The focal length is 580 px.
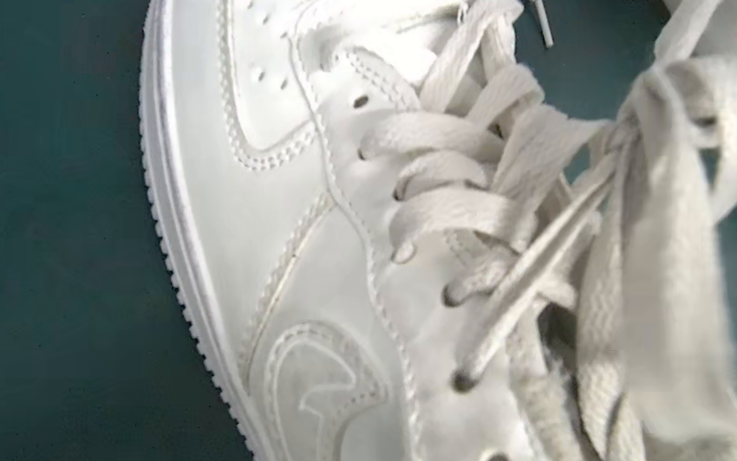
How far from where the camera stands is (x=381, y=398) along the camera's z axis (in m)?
0.101

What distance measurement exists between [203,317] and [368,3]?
0.085 metres

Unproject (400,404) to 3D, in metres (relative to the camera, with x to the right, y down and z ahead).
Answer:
(0.006, 0.028, 0.096)

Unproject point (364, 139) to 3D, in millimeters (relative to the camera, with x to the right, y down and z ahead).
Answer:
(0, -18, 134)

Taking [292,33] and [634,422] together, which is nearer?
[634,422]

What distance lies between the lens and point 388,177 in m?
0.126

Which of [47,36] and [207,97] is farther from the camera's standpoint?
[47,36]

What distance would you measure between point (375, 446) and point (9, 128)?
0.440 ft

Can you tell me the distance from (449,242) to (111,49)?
12.7 cm

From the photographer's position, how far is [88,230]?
0.170 m

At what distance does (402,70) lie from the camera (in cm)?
15.1

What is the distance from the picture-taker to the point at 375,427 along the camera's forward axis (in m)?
0.101

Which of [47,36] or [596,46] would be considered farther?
[596,46]

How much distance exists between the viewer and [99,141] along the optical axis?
17.8 centimetres

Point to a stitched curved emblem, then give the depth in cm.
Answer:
(318, 388), 11.5 cm

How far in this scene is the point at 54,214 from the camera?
0.170 meters

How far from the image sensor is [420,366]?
96 millimetres
